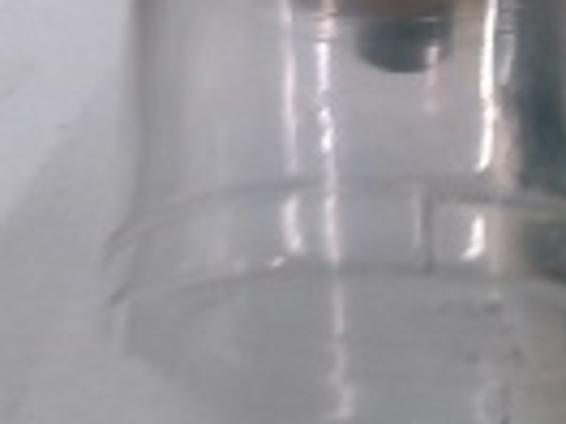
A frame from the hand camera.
How far is the spot at 32,370 away from the spot at 96,36?
A) 43 centimeters B) 22 centimeters
Answer: B
Checking: how far is the spot at 32,331 from my camera right now?
A) 95 centimeters B) 41 centimeters C) 62 centimeters D) 27 centimeters
Answer: D
I want to know how far the spot at 27,383 is from the camera.
A) 38 centimeters B) 25 centimeters C) 57 centimeters D) 17 centimeters
Answer: B
Say the depth of the spot at 53,130.
A) 61 centimeters B) 36 centimeters
Answer: B
